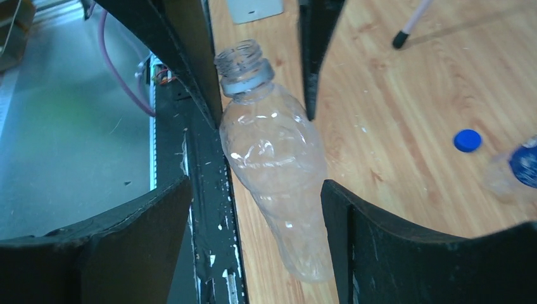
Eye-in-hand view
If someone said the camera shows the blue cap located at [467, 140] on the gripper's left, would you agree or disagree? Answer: disagree
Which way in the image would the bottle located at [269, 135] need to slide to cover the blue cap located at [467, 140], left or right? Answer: right
